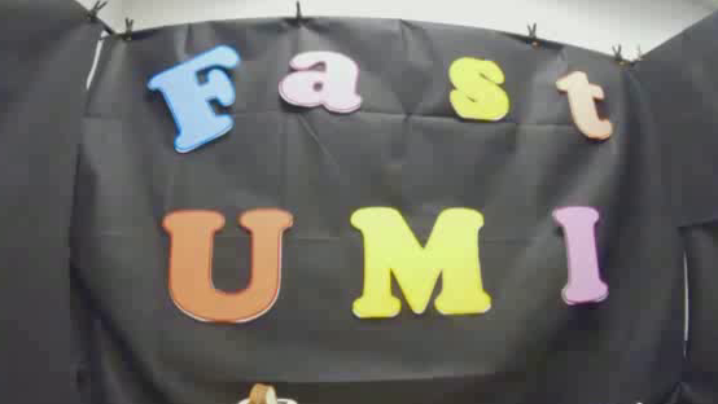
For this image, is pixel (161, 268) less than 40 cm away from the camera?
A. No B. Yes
A.
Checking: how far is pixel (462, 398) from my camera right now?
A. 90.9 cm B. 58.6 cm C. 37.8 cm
A.
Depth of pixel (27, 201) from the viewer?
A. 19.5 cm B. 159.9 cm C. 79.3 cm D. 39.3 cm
C.
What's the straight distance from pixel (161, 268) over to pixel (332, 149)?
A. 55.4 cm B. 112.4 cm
A.
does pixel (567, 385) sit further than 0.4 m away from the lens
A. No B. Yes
B.
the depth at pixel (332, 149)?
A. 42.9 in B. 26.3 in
A.
